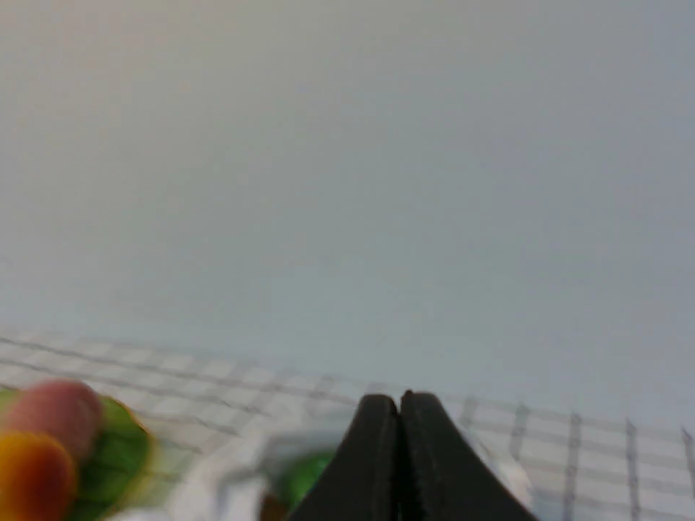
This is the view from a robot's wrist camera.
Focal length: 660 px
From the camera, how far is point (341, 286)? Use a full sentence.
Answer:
The camera sees point (341, 286) at a depth of 61.3 centimetres.
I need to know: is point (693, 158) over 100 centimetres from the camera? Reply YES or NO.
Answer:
NO
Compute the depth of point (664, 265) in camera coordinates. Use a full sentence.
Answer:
Seen from the camera, point (664, 265) lies at a depth of 50.5 centimetres.
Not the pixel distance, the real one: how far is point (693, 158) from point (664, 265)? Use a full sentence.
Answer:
The 3D distance between point (693, 158) and point (664, 265) comes to 8.4 centimetres.
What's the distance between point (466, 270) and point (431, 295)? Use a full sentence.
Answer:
In the real scene, point (466, 270) and point (431, 295) are separated by 4.0 centimetres, point to point.
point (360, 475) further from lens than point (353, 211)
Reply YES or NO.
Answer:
NO
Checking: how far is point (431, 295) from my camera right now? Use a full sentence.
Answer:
Point (431, 295) lies at roughly 58.5 centimetres from the camera.
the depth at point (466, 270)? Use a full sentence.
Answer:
Point (466, 270) has a depth from the camera of 56.7 centimetres.
